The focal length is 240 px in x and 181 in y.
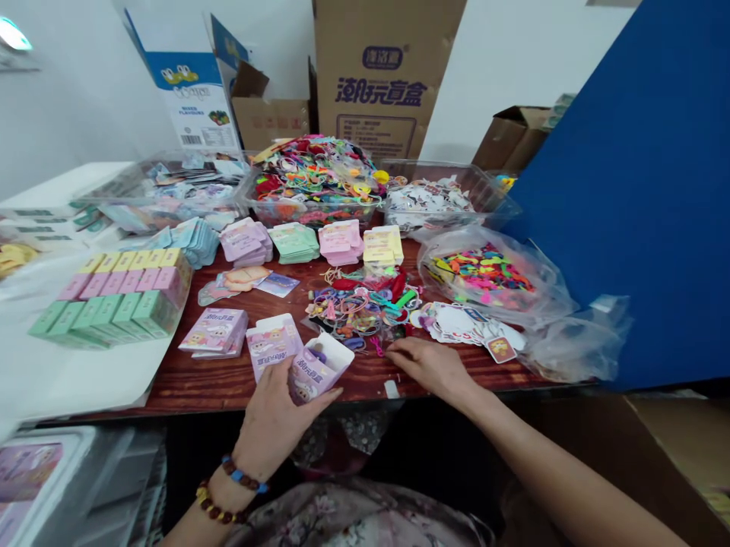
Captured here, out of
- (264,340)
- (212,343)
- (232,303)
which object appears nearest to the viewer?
(212,343)

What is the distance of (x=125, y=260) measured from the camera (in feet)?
1.288

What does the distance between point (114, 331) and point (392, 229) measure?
22.07 inches

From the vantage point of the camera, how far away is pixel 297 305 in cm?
45.7

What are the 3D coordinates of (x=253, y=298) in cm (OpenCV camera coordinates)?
(-22.3, 6.5, 46.0)

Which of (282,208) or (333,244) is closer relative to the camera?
(333,244)

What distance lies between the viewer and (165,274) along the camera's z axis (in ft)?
1.248

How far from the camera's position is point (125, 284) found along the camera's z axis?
0.355 meters

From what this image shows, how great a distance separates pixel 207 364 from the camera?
1.161 ft

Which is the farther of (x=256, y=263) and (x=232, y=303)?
(x=256, y=263)

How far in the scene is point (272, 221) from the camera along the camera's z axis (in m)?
0.599

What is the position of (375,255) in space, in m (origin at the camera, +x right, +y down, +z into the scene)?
(0.022, -0.050, 0.523)

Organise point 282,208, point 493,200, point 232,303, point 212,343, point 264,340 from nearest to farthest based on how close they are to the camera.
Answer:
point 212,343
point 264,340
point 232,303
point 282,208
point 493,200

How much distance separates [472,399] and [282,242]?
19.10 inches

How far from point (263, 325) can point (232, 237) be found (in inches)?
11.06

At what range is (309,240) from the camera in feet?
1.748

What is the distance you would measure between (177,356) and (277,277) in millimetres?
250

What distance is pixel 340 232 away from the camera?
0.532 meters

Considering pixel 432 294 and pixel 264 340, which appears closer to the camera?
pixel 264 340

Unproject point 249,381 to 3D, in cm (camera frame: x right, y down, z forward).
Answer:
(-17.2, 21.4, 33.6)

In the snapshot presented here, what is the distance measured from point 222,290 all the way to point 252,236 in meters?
0.164

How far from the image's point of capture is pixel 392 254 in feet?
1.714

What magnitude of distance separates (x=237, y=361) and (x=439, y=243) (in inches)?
18.23
